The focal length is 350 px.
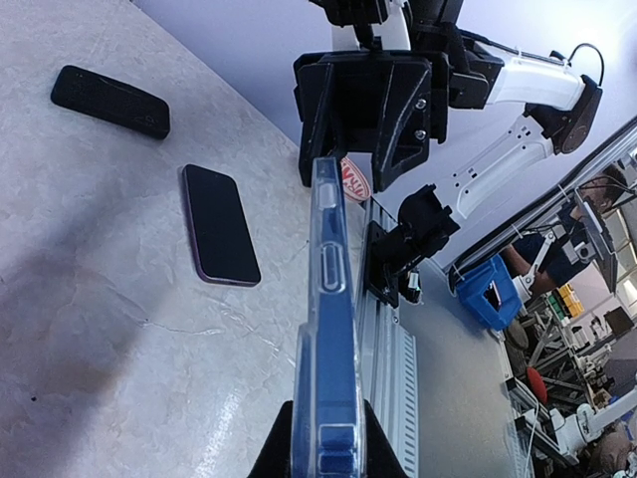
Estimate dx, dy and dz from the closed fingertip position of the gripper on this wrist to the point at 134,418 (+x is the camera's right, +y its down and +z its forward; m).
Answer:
(-0.121, 0.065, 0.092)

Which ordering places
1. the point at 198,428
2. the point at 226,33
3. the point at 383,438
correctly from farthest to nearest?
the point at 226,33 → the point at 198,428 → the point at 383,438

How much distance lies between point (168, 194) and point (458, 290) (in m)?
0.700

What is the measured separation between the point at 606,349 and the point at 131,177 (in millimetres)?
3823

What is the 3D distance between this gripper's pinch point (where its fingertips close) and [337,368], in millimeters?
40

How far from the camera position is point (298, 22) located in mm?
593

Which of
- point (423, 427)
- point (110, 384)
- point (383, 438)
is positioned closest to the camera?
point (383, 438)

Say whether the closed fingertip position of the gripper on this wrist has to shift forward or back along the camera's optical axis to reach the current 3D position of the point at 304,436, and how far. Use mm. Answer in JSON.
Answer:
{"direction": "back", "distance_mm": 34}

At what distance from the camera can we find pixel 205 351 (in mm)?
261

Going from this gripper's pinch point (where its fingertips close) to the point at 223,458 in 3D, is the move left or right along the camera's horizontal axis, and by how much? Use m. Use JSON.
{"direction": "left", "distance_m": 0.070}

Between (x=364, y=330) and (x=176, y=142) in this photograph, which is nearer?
(x=176, y=142)

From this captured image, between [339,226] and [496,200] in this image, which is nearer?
[339,226]

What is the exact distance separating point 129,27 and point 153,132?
0.308 meters

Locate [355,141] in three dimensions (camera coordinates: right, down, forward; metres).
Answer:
(0.024, -0.065, 0.227)

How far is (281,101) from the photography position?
685 millimetres

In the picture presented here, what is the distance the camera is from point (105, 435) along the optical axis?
16.4 cm

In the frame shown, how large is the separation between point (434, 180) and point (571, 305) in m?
3.725

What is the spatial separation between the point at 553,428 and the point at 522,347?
7.993ft

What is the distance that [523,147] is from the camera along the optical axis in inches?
18.06

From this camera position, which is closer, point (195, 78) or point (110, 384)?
point (110, 384)

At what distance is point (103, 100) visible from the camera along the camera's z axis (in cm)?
32.1

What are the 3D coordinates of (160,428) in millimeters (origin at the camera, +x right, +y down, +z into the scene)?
(-106, 126, 195)

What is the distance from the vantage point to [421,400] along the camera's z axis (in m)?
0.426

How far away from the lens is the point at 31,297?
177 millimetres

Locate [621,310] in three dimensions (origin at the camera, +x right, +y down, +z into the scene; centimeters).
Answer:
(313.6, 73.0, 265.4)

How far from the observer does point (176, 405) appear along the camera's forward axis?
8.43 inches

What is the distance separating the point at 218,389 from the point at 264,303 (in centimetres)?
11.2
